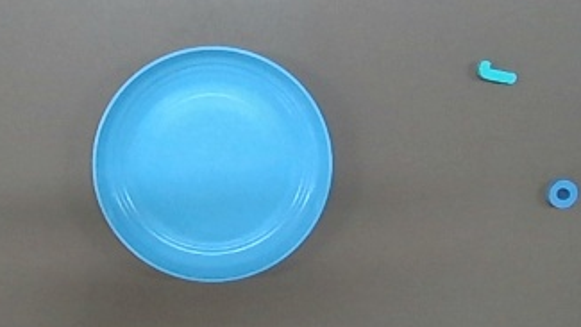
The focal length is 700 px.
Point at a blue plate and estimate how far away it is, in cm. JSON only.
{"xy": [213, 142], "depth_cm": 58.6}
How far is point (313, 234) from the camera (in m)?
0.604
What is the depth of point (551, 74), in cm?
58.0
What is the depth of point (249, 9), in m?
0.575
